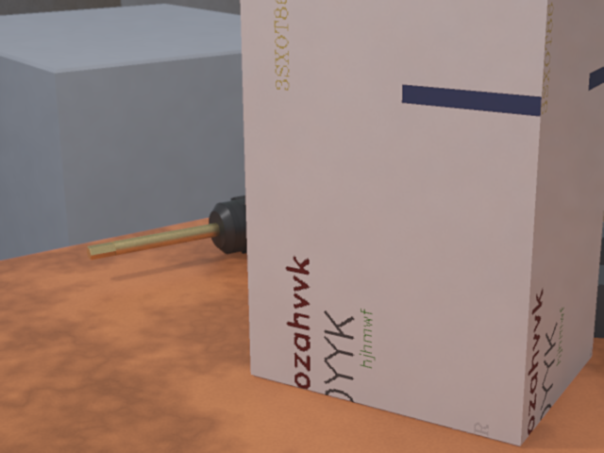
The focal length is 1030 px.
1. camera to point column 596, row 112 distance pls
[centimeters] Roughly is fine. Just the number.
29
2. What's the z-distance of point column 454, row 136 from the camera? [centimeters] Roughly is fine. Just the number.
26
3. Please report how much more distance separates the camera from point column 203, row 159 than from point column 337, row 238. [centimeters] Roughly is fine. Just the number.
112
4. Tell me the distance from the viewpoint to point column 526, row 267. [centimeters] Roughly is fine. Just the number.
26
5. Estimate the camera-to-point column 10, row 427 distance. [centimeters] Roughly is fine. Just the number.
29
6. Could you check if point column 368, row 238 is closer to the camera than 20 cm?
no
